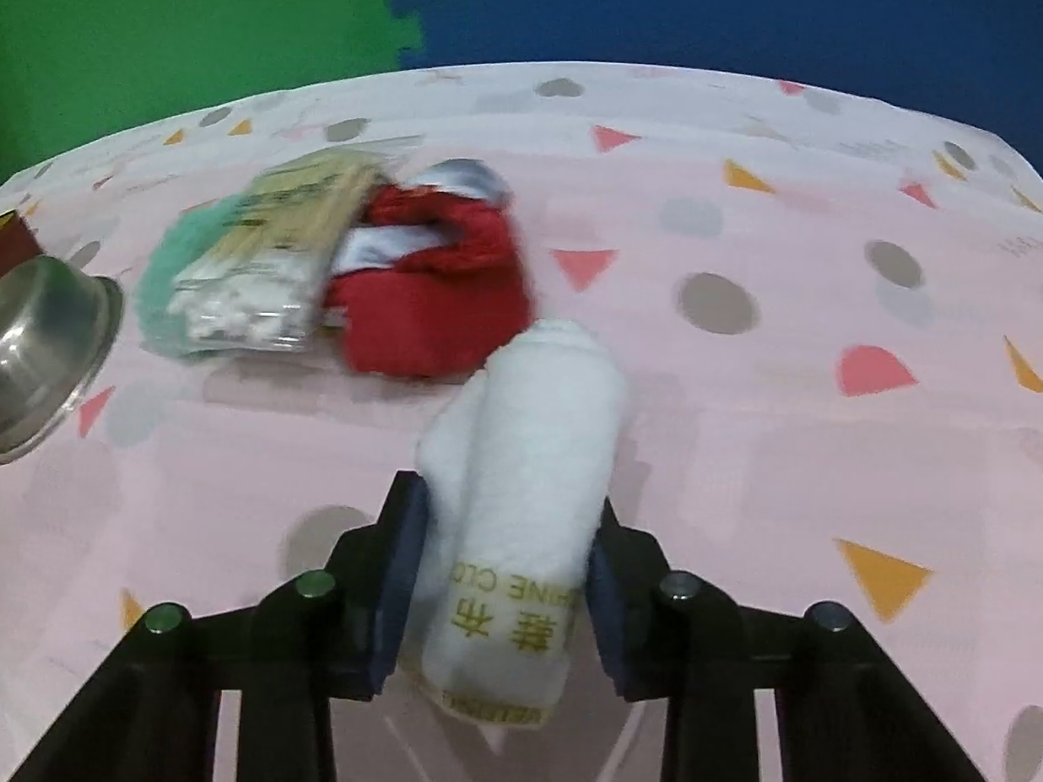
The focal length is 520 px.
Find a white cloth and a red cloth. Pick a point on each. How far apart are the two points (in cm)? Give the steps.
White cloth: pixel (516, 459), depth ~ 9.0 cm
Red cloth: pixel (431, 315), depth ~ 15.4 cm
Difference in the image plane ~ 3.7 cm
Depth difference = 15.4 - 9.0 = 6.4 cm
Total distance = sqrt(difference in the image plane**2 + depth difference**2) = sqrt(3.7**2 + 6.4**2) = 7.4 cm
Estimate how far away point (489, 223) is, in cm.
15.9
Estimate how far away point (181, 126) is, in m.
0.376
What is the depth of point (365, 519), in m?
0.138
